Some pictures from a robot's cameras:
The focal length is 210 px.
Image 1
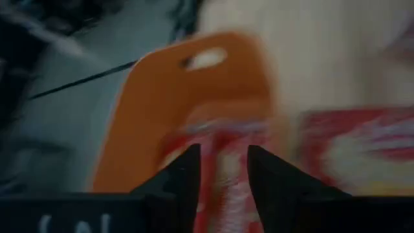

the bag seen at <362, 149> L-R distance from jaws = right: 5.2 inches
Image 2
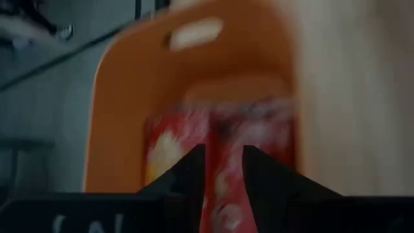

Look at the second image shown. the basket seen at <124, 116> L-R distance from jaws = left: 4.1 inches
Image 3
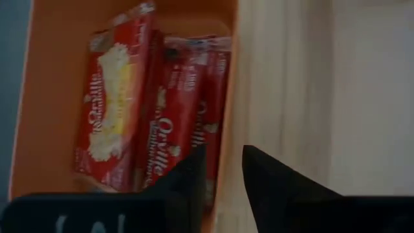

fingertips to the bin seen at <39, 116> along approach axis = 3.7 inches
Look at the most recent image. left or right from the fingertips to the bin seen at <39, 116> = left
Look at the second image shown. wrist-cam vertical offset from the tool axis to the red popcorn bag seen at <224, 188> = down: 2.2 inches
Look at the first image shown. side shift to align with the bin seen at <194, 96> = left: 1.2 inches
